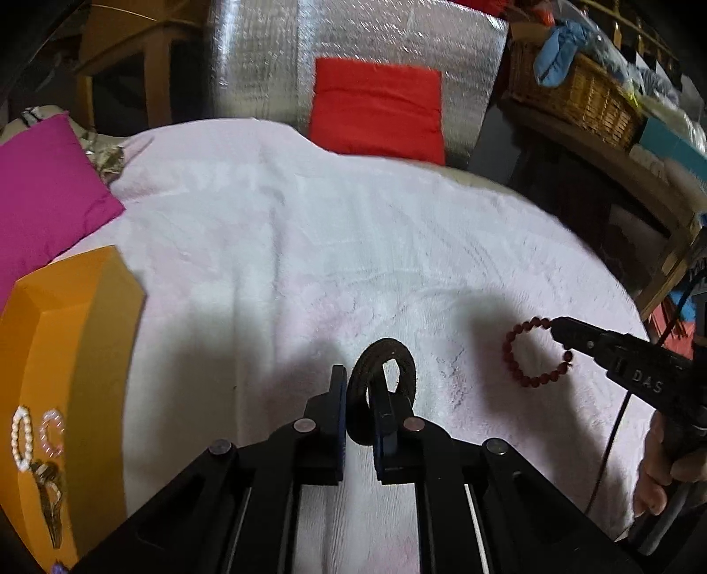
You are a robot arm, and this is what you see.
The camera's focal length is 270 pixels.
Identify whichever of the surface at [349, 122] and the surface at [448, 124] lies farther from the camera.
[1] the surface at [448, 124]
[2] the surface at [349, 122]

[1]

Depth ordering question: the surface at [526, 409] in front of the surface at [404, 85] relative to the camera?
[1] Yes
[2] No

[1]

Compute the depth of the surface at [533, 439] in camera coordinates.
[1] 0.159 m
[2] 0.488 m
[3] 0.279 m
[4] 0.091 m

[1]

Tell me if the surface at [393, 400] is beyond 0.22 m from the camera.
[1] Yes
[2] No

[2]

